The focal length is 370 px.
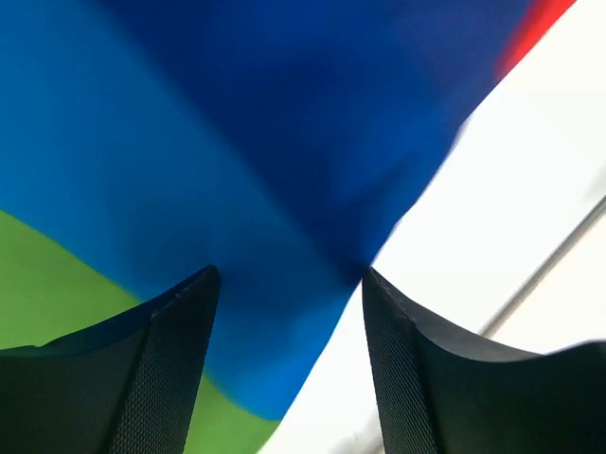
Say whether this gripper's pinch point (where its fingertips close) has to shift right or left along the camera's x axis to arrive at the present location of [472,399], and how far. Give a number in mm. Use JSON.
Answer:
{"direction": "right", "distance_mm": 31}

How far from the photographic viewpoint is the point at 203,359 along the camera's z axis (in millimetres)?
124

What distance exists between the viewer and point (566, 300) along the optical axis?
1.405 ft

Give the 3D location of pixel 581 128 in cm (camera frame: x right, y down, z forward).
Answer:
(20.7, -7.5, 27.4)

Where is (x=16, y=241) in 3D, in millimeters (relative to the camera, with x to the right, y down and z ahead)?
(-104, 4, 136)

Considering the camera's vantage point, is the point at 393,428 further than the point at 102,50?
No

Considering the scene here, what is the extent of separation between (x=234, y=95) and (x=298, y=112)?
0.025 metres

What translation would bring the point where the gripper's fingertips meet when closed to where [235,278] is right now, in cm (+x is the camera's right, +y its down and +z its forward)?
(-2.5, 0.6, 2.6)

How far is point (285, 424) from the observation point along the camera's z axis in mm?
280

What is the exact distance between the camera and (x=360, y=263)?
0.651ft

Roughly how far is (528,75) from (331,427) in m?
0.296

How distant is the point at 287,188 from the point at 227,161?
28 millimetres

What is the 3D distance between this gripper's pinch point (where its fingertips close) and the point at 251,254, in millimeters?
28

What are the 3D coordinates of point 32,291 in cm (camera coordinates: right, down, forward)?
(-10.6, 2.4, 14.7)

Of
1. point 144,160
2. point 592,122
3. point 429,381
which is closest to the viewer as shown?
point 429,381

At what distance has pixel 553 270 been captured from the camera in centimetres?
37.3

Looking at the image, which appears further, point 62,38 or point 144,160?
point 144,160

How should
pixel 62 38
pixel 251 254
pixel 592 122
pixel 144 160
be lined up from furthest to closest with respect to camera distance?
1. pixel 592 122
2. pixel 251 254
3. pixel 144 160
4. pixel 62 38

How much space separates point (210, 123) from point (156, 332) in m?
0.084

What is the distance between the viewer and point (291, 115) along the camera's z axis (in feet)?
0.481

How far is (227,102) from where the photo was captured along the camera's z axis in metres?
0.139

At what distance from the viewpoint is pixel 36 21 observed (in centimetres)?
10.8

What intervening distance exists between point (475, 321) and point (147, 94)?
334 mm

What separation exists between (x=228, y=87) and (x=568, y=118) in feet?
0.814

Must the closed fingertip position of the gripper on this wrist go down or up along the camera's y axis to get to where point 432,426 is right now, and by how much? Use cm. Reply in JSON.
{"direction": "down", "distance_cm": 1.9}

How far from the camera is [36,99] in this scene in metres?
0.117

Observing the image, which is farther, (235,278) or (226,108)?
(235,278)
